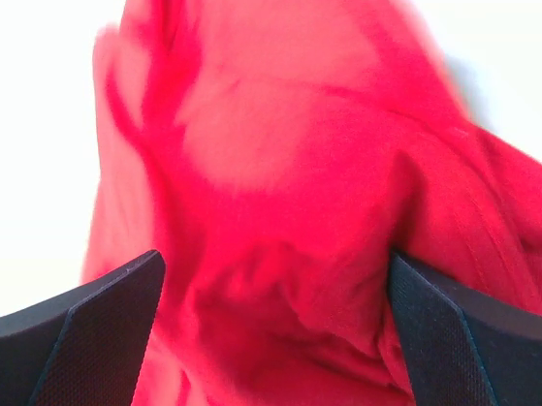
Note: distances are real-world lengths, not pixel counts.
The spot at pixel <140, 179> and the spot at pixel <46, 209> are 0.141 m apart.
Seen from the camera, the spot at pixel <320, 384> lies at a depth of 0.142 m.
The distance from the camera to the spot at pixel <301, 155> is 0.141 m.
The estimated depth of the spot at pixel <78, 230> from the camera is 0.255 m.
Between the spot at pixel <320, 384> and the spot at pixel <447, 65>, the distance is 0.126 m.
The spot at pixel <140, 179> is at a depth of 0.175 m.
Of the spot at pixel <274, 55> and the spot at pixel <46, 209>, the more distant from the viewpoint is the spot at pixel <46, 209>.
